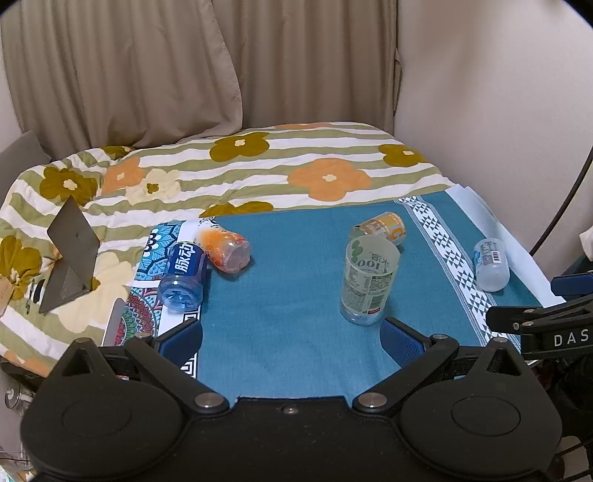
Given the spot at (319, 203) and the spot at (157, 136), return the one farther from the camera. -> The spot at (157, 136) is deeper.
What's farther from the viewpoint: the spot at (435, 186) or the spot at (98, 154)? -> Farther: the spot at (98, 154)
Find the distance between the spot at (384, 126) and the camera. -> Close to 140.8 cm.
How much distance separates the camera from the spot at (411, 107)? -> Depth: 119.2 cm.
